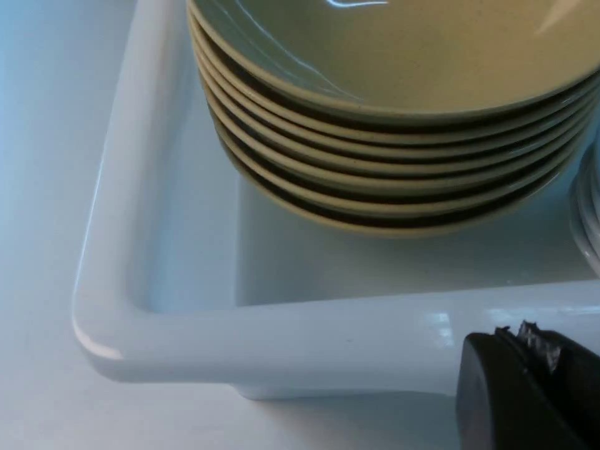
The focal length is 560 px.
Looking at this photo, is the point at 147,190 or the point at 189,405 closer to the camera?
the point at 147,190

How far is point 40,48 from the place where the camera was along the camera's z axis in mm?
548

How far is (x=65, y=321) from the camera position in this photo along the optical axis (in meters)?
0.370

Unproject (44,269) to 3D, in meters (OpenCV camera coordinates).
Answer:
(-0.179, 0.031, 0.397)

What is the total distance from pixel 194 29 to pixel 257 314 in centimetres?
14.5

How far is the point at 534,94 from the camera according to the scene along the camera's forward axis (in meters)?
0.225

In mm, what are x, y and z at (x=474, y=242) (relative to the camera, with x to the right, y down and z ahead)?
(112, 11, 363)

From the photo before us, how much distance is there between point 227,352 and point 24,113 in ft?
1.316

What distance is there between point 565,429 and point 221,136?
24.6cm

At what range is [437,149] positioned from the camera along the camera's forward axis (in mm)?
238

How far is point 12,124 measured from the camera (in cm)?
48.9

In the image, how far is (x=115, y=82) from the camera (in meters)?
0.508

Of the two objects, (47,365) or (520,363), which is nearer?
(520,363)

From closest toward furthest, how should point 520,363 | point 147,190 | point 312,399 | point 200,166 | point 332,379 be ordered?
point 520,363
point 332,379
point 147,190
point 312,399
point 200,166

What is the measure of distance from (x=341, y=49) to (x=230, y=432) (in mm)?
225

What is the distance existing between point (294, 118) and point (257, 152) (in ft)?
0.168

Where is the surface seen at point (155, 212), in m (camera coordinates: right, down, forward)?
(-0.061, -0.005, 0.238)

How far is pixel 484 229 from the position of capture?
0.369 meters

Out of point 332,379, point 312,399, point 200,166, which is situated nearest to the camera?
point 332,379

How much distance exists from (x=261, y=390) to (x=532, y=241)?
7.67 inches

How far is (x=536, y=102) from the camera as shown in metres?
0.230

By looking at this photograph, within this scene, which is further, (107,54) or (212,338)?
(107,54)

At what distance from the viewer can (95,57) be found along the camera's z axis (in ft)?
1.741
